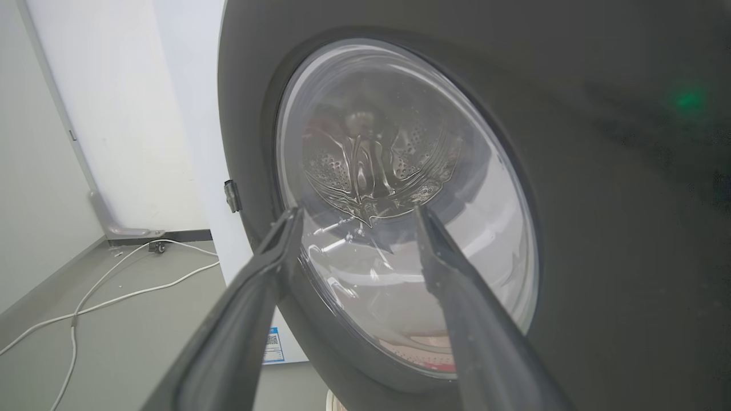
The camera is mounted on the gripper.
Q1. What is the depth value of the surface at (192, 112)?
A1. 38.4cm

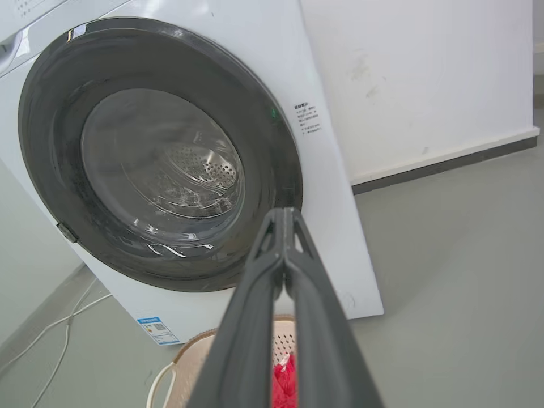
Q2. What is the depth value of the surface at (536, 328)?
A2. 49.8cm

